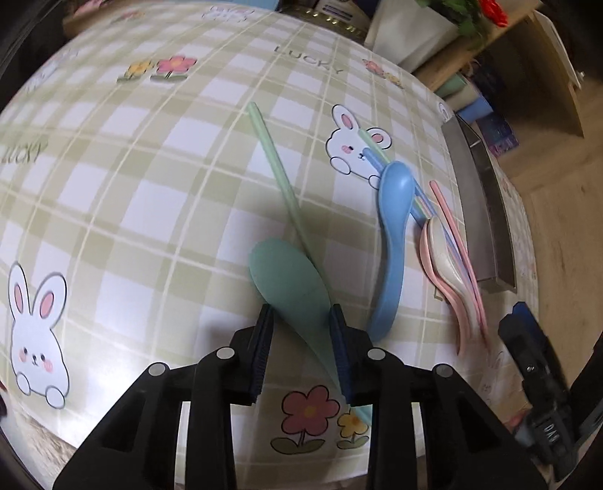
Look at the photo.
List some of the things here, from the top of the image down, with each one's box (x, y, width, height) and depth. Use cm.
red flower: [363, 59, 22, 19]; 27.8 cm
green chopstick: [358, 128, 33, 36]; 19.8 cm
blue spoon: [367, 161, 48, 181]; 17.8 cm
pink chopstick: [430, 180, 60, 169]; 22.4 cm
white spoon: [427, 216, 52, 121]; 17.5 cm
pink spoon: [419, 220, 51, 137]; 17.4 cm
red flower: [282, 385, 58, 51]; 12.3 cm

